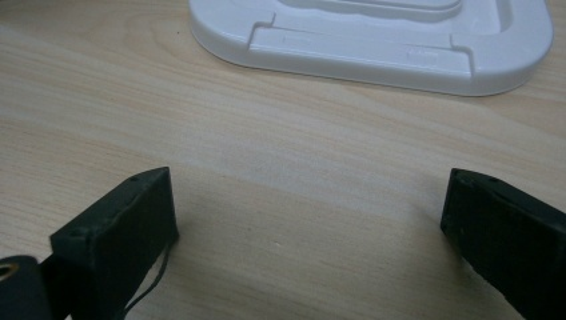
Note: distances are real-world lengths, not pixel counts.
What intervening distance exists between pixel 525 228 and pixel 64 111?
0.160 m

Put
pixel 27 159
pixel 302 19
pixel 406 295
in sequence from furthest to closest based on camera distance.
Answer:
pixel 302 19
pixel 27 159
pixel 406 295

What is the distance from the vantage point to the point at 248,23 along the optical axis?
0.129 meters

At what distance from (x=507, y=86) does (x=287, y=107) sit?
0.096m

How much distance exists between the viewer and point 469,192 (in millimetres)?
76

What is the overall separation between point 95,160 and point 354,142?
101 mm

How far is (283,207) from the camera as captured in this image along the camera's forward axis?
10.2cm

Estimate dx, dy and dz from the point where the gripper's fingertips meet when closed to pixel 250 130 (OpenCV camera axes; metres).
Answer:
(-0.022, -0.021, 0.005)

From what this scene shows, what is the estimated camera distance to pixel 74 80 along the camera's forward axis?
0.130 meters

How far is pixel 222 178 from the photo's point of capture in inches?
4.24

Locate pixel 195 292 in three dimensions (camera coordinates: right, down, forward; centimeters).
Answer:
(-2.7, 4.1, 8.9)

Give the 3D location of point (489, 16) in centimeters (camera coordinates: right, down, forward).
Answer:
(10.0, -7.0, 13.9)

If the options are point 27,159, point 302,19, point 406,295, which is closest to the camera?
point 406,295

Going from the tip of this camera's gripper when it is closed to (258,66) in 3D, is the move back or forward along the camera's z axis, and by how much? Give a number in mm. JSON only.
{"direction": "forward", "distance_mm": 20}

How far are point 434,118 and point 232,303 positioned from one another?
4.13 inches

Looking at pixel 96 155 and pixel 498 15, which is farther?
pixel 498 15

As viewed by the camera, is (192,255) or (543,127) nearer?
(192,255)

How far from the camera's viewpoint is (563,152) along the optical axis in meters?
0.113

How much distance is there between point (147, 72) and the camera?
132 millimetres

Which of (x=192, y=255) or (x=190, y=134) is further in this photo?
(x=190, y=134)

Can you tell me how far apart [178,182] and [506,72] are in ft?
0.454

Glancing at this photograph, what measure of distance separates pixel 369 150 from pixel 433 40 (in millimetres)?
61

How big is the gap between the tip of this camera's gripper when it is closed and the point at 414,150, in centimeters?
4.5

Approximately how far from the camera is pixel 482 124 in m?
0.119

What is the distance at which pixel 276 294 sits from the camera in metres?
0.089

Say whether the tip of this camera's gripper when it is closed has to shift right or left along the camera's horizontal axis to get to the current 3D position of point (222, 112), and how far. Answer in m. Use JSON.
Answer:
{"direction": "left", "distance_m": 0.034}

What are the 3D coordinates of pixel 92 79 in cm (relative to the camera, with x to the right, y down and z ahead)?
(-8.6, -3.7, 13.0)
